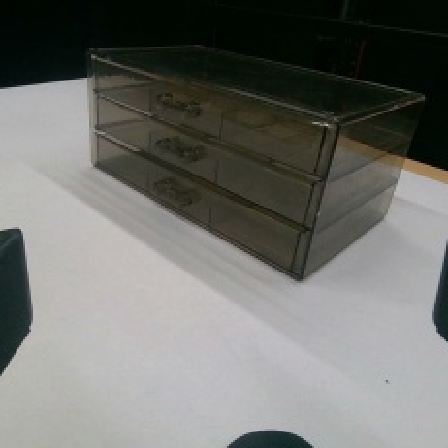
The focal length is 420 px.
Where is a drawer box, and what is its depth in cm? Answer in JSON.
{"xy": [262, 144], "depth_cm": 25.5}
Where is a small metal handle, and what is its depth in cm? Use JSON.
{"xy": [179, 194], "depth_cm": 32.1}
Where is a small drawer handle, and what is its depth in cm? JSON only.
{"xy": [169, 103], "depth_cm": 30.1}
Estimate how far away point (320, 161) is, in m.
0.231
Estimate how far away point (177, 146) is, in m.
0.309
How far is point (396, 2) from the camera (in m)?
1.802
